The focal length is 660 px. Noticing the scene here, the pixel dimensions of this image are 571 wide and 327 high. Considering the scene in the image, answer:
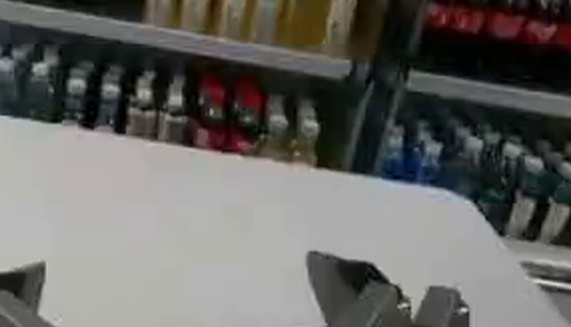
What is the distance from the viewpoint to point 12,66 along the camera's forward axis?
1.302m

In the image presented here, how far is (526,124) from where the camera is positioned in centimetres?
166.2

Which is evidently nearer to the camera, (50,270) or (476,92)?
(50,270)

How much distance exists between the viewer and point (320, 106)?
5.051ft

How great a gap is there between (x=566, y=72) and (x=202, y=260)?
47.44 inches

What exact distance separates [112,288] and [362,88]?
3.153 ft

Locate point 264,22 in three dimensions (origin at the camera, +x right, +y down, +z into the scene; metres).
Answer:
(-0.046, -0.283, 1.332)

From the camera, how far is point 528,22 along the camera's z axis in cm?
140.2

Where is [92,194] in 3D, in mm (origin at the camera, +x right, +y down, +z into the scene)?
(-156, 25, 519)

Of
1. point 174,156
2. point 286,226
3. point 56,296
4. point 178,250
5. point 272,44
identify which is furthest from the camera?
point 272,44

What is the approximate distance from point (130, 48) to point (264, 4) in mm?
381

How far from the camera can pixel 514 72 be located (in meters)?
1.456

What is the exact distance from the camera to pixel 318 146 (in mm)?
1478

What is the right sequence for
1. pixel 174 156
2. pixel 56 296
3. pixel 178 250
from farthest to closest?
1. pixel 174 156
2. pixel 178 250
3. pixel 56 296

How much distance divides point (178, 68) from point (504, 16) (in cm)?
69.3

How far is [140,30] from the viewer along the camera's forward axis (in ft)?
4.200

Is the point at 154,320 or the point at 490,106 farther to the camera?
the point at 490,106

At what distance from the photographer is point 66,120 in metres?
1.351

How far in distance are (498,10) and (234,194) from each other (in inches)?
38.82

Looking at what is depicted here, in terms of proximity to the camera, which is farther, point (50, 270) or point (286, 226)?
point (286, 226)

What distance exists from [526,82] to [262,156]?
55.5 cm

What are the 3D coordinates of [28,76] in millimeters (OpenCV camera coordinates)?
(-542, -183, 1325)

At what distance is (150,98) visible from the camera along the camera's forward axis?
1368 millimetres
